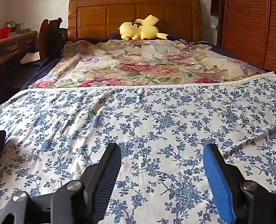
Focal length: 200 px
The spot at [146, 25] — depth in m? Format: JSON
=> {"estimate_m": 1.79}
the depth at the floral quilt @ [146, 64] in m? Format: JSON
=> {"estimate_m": 1.27}
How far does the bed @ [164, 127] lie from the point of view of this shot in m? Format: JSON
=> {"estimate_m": 0.59}
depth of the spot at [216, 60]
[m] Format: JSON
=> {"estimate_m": 1.19}
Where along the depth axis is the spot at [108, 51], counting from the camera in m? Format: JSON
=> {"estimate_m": 1.57}
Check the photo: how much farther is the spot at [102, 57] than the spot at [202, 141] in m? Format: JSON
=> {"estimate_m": 0.89}
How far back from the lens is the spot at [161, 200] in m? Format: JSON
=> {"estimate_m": 0.35}
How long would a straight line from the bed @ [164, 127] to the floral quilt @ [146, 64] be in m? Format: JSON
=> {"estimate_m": 0.77}
